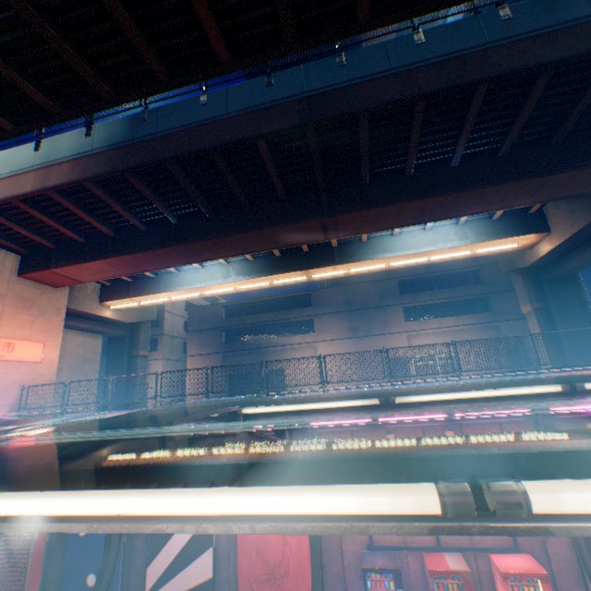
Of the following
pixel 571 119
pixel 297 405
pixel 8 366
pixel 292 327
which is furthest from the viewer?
pixel 292 327

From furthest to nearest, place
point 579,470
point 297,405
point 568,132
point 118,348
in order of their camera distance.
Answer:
point 118,348 → point 568,132 → point 297,405 → point 579,470

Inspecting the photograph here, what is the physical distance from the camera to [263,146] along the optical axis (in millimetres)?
10359

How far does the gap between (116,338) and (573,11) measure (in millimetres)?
30393

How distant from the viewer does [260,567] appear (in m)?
10.0

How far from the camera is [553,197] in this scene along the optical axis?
40.3ft

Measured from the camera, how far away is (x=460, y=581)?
28.0 ft

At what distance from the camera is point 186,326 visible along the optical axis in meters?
43.5

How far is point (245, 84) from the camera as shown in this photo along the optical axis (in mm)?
10672

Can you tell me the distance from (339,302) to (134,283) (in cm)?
2064

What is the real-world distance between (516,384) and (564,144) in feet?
39.4

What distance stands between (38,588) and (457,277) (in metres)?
36.8

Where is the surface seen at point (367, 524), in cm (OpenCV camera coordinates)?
(25, 80, 103)

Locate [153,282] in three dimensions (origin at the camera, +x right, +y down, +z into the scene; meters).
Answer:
(-9.60, -0.91, 20.02)

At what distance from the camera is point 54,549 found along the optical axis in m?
11.8

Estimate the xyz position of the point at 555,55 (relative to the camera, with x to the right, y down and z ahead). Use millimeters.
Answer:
(7354, -6779, 8359)

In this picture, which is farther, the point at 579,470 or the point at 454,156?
the point at 454,156

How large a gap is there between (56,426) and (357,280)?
32.7m

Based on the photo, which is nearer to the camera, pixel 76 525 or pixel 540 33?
pixel 76 525

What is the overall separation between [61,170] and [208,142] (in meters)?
6.31

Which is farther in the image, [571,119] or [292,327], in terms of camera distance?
[292,327]

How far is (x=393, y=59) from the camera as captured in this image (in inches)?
375

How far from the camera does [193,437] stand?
3342 mm
